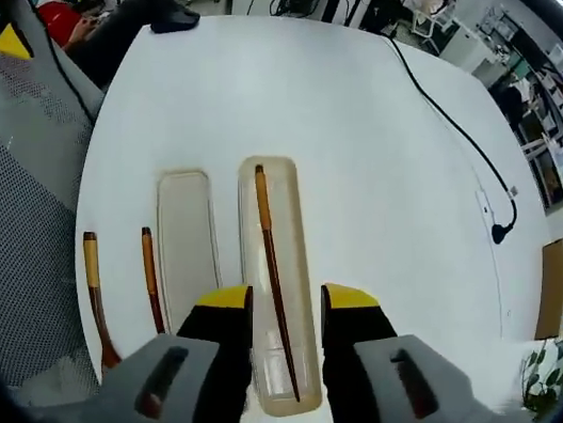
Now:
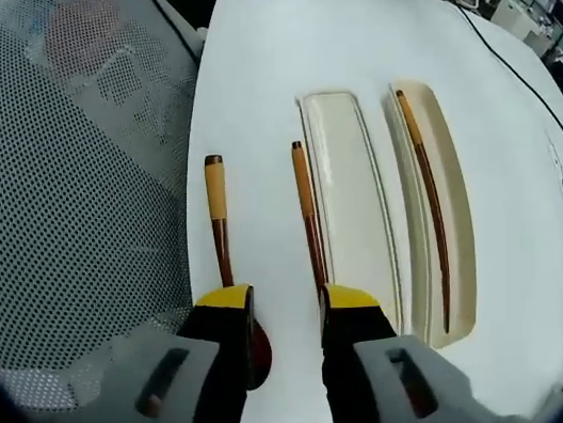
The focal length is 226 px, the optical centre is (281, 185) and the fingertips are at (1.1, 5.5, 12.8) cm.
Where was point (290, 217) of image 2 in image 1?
[140, 293]
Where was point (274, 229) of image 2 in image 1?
[132, 302]
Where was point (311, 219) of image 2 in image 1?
[154, 297]
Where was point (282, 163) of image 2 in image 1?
[137, 244]
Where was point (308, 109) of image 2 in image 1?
[161, 191]
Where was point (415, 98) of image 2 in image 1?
[277, 173]
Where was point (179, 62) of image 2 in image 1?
[75, 125]
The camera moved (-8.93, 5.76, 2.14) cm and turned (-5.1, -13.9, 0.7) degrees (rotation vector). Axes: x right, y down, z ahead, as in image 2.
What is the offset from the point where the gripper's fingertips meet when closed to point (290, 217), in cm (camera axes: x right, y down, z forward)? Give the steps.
Match in image 1: (140, 293)
Lens distortion: too large to triangulate
Estimated depth ~ 16.7 cm
Right of the camera = (x - centre x) * depth / focal length = (290 - 281) * 16.7 / 226 = 0.7 cm
Down from the camera = (y - centre y) * depth / focal length = (217 - 185) * 16.7 / 226 = 2.4 cm
Offset = (right, down, depth) - fingertips = (0.7, 2.4, 16.7) - (1.1, 5.5, 12.8) = (-0.4, -3.1, 3.9) cm
Between the fingers? no
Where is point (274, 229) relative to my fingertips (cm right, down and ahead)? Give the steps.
Match in image 1: (132, 302)
Lens distortion: too large to triangulate
Estimated depth ~ 16.5 cm
Right of the camera = (x - centre x) * depth / focal length = (274 - 281) * 16.5 / 226 = -0.5 cm
Down from the camera = (y - centre y) * depth / focal length = (229 - 185) * 16.5 / 226 = 3.2 cm
Offset = (right, down, depth) - fingertips = (-0.5, 3.2, 16.5) - (1.1, 5.5, 12.8) = (-1.6, -2.3, 3.7) cm
Between the fingers? no
